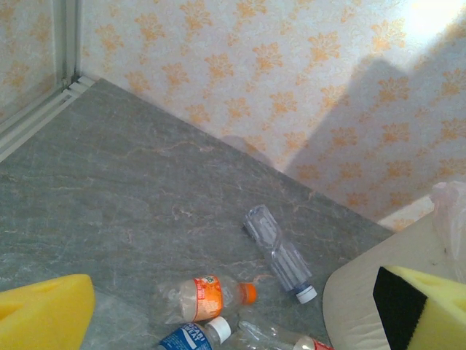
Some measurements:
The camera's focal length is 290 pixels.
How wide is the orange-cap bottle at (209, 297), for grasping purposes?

Roughly 5.5 cm.

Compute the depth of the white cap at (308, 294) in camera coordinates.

Looks like 47.3 cm.

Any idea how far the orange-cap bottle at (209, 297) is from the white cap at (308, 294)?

Straight line: 18.2 cm.

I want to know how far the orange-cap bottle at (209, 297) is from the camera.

Somewhere near 39.1 cm.

